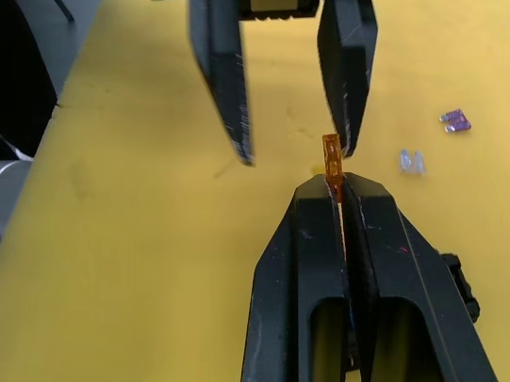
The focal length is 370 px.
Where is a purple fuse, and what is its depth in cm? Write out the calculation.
Position in the image: (454, 125)
Edge pixels: (444, 125), (467, 118)
Size in the image = √((467 − 444)² + (125 − 118)²) = 24 px
True size ≈ 1.9 cm
Distance = focal length × true size ÷ size in the image = 370 × 1.9 ÷ 24 = 29.3 cm
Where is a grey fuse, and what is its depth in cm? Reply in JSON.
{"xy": [412, 161], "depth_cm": 25.9}
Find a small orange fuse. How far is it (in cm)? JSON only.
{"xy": [330, 155], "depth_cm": 10.0}
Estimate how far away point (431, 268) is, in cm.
6.5
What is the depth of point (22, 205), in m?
0.215
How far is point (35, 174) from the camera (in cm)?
22.6
